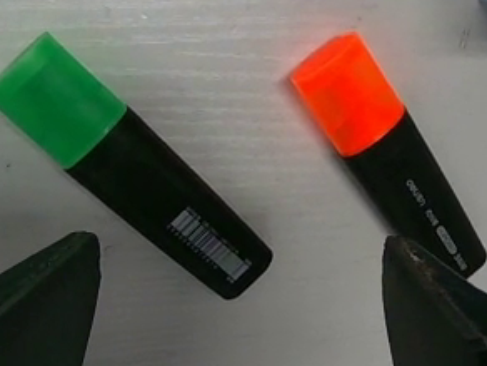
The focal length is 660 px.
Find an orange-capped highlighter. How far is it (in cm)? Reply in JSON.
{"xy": [349, 97], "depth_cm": 20.9}
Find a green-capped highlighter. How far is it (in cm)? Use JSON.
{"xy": [45, 92], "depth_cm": 18.7}
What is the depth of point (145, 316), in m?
0.231
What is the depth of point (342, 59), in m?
0.205
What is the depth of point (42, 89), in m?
0.186
